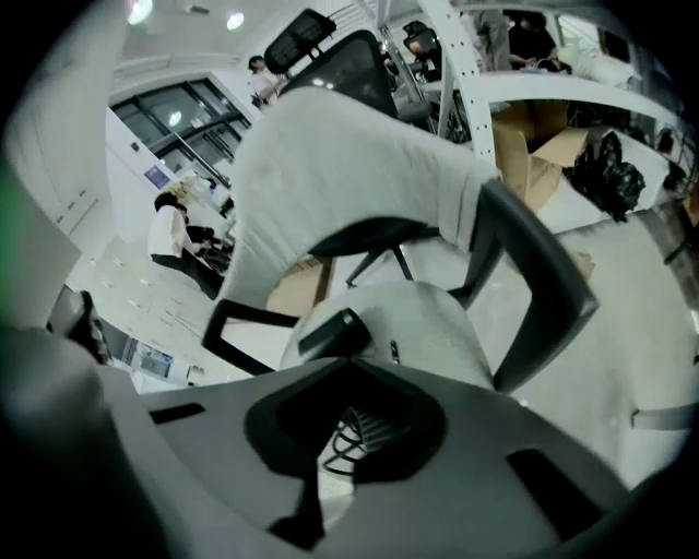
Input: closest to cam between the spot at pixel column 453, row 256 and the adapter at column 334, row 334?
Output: adapter at column 334, row 334
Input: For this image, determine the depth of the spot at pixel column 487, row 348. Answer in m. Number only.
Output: 0.475
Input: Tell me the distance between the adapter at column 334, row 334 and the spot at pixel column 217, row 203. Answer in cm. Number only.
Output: 345.8
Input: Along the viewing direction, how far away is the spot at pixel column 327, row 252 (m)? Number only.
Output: 0.516
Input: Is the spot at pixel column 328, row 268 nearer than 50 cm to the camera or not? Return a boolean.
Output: false
